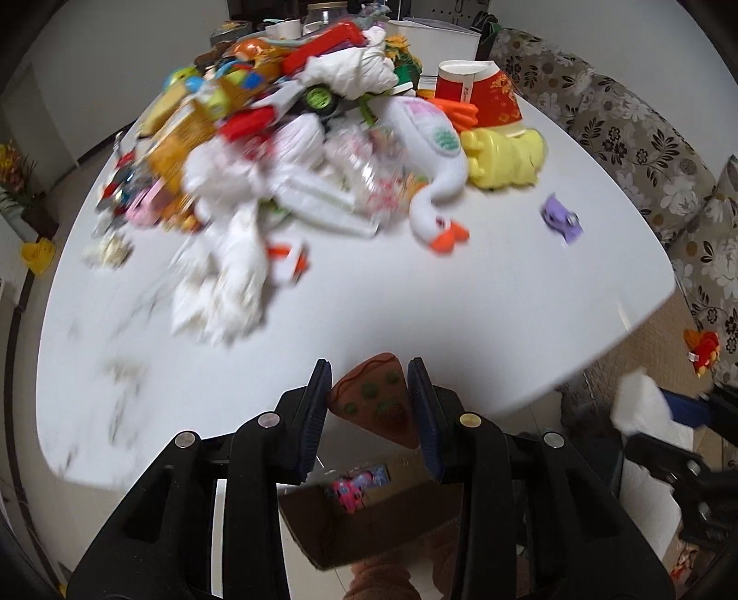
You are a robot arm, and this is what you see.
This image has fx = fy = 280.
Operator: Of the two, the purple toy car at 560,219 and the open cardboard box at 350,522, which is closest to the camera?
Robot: the purple toy car
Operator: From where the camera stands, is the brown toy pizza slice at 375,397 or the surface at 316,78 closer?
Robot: the brown toy pizza slice at 375,397
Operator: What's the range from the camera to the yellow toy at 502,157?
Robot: 0.198m
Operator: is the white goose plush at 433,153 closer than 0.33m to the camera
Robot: yes
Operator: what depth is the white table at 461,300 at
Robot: 0.181m
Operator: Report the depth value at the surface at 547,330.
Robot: 0.172m
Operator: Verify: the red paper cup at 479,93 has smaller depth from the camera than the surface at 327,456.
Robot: no
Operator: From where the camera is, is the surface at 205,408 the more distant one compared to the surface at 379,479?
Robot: no
